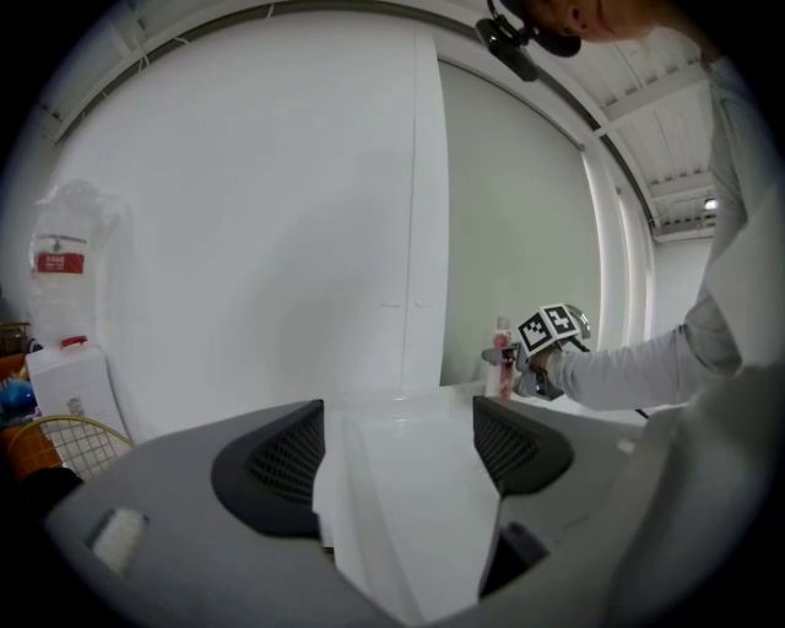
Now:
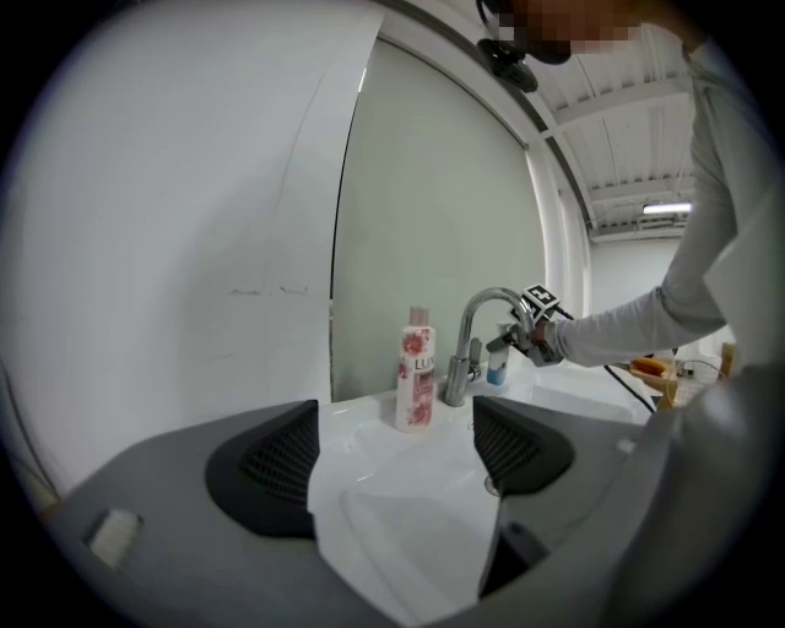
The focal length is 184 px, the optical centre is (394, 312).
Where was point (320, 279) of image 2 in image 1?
[438, 295]
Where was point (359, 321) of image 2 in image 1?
[448, 325]
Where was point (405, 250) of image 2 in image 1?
[482, 266]
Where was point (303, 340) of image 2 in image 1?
[426, 338]
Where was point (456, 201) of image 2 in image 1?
[522, 218]
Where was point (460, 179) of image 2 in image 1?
[523, 196]
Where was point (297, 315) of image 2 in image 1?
[423, 321]
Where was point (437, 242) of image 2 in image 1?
[507, 257]
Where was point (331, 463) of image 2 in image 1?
[443, 424]
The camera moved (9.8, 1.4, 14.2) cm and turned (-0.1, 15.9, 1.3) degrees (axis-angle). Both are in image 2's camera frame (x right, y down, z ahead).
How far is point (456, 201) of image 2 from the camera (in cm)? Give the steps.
Match in image 1: (522, 218)
Lens distortion: too large to triangulate
Estimated depth ≈ 65.4 cm
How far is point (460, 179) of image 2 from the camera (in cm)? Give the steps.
Match in image 1: (523, 196)
Lens distortion: too large to triangulate
Estimated depth ≈ 67.0 cm
